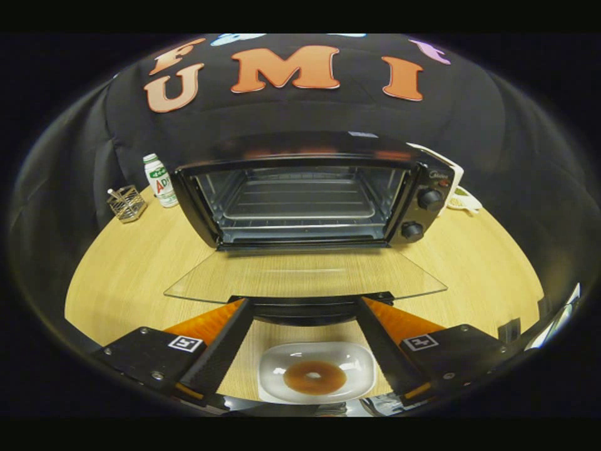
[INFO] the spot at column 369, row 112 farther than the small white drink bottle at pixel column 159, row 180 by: 6.5 in.
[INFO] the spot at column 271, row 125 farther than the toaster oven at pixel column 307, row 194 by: 12.3 in.
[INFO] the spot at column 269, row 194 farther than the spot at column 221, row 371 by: 12.5 in.
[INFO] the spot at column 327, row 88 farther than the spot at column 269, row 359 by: 14.6 in.
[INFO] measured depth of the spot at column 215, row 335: 3.6 in.
